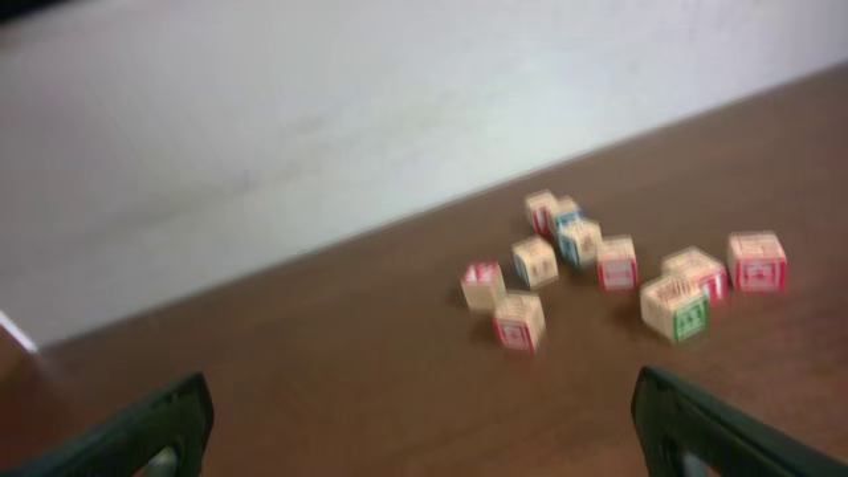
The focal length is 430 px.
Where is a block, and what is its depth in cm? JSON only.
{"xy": [755, 251], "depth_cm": 31.9}
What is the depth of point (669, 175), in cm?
51.8
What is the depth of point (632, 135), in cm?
65.2
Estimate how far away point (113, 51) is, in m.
0.51
